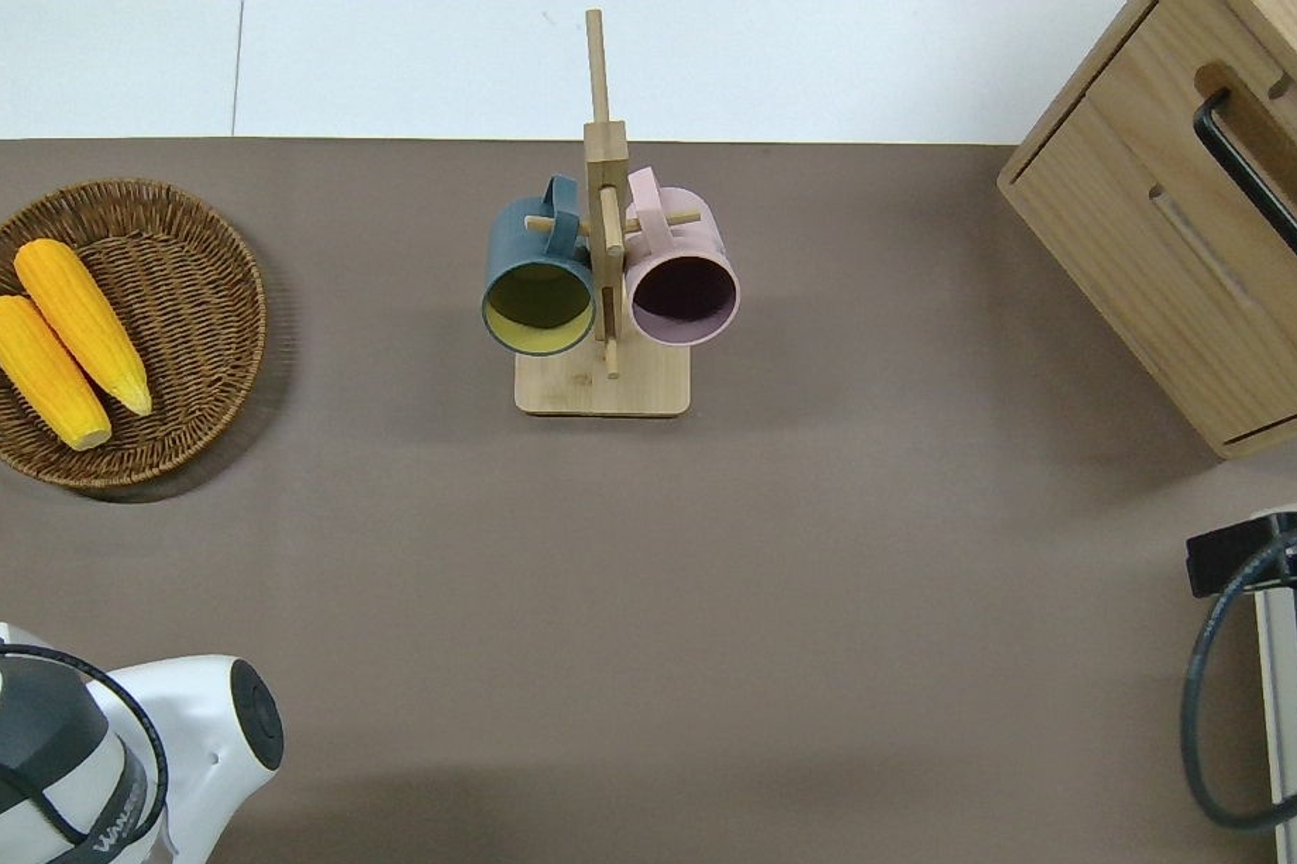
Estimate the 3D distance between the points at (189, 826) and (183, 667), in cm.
9.4
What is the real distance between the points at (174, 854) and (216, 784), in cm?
4.1
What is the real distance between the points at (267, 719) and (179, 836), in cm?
8.0
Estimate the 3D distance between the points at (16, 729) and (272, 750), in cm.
15.5
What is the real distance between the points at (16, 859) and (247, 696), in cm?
14.0
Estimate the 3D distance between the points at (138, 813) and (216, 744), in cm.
6.0
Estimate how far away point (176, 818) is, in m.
0.509
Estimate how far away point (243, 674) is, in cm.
56.3
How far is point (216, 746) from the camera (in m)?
0.537
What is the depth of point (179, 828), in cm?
50.8
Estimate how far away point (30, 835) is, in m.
0.434
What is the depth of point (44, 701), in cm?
44.3
